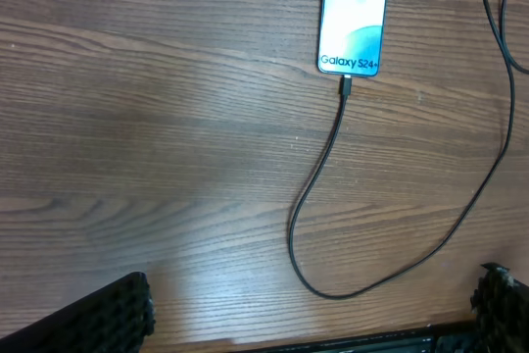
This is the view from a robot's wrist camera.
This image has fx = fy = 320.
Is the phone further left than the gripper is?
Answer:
No.
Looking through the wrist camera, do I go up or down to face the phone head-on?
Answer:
The gripper should go up.
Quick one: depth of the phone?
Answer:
That's 35.1cm.
